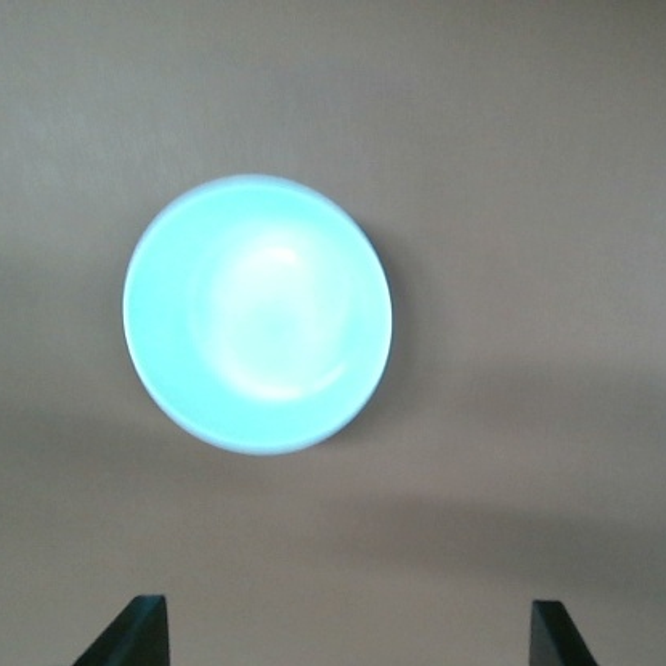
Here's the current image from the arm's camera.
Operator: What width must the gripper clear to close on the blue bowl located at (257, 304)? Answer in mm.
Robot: 119 mm.
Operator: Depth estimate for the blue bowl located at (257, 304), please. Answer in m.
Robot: 0.300 m.
